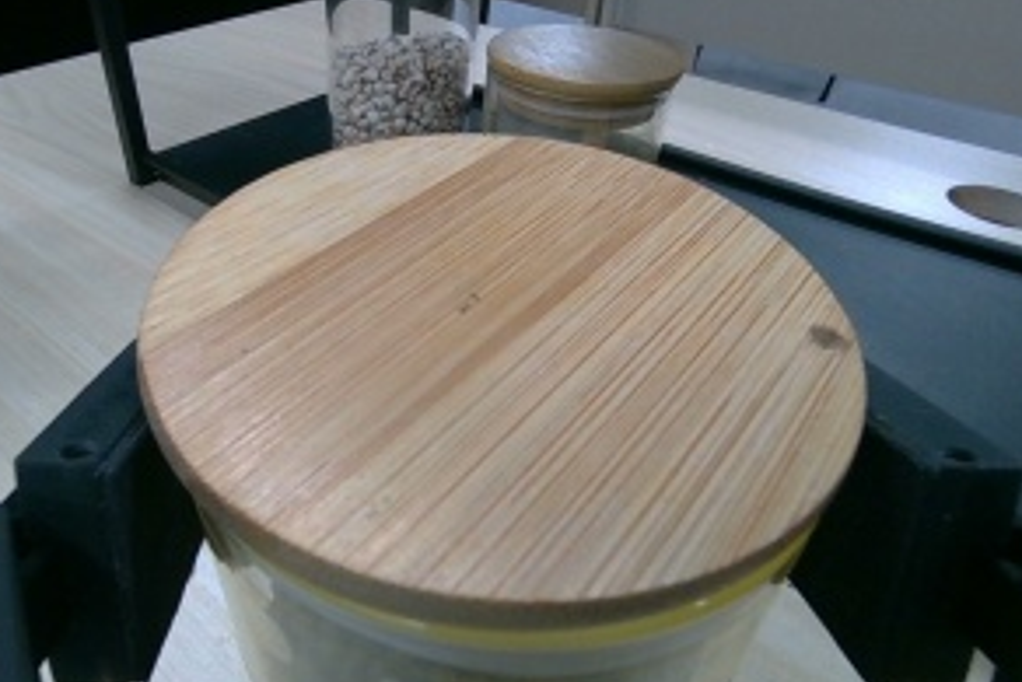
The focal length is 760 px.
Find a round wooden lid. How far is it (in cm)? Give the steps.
Pixel: (505, 361)
Endpoints: (145, 381), (862, 381)
Span in the image = 862 − 145 = 717 px
True span ≈ 6.8 cm
Depth = focal length × true span ÷ span in the image = 760 × 6.8 ÷ 717 = 7.2 cm
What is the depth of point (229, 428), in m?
0.07
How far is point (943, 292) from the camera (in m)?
0.38
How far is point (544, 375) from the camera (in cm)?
7.2
